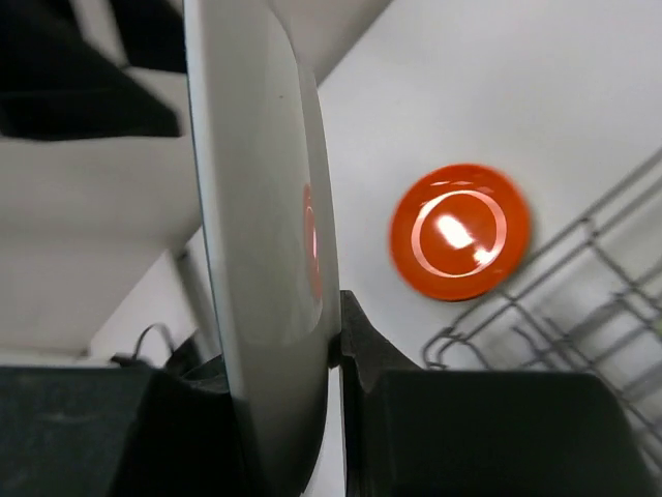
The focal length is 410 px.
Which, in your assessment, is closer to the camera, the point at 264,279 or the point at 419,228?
the point at 264,279

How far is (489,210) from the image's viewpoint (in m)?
0.427

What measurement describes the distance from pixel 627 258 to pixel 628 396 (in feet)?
0.382

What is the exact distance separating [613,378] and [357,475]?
35.9cm

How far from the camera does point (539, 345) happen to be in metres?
0.374

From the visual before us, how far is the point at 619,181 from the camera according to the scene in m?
0.377

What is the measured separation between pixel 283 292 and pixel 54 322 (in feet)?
2.769

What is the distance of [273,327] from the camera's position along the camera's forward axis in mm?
72

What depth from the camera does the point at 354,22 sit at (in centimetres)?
64.3

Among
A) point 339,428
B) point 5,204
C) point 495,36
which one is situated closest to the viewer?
point 339,428

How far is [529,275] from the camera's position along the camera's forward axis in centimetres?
39.7

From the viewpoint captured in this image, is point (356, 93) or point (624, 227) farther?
point (356, 93)

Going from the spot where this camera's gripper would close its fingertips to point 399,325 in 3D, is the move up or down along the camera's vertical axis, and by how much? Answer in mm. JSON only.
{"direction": "down", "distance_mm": 71}

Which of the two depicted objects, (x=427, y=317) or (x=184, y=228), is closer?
(x=427, y=317)

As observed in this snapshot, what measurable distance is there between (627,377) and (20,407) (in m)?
0.408

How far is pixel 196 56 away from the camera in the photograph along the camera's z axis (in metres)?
0.064

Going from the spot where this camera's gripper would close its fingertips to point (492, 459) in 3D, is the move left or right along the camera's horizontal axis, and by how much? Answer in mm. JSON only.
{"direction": "right", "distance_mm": 17}

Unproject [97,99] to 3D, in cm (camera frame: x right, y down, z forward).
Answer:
(-11.9, -7.1, 19.7)

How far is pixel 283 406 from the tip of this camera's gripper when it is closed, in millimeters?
77

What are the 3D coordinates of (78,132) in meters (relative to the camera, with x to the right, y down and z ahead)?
(-0.135, -0.058, 0.207)

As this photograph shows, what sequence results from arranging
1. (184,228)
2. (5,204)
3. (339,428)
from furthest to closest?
1. (184,228)
2. (5,204)
3. (339,428)

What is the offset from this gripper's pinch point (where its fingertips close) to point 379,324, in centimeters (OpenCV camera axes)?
(5.1, 7.3, 32.3)

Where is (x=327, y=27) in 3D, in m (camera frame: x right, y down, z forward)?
(-0.020, -0.339, 0.627)

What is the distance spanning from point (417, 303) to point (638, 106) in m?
0.292

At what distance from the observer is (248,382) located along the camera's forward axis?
0.211ft

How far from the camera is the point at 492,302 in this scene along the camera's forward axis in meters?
0.408

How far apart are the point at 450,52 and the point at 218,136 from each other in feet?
1.811
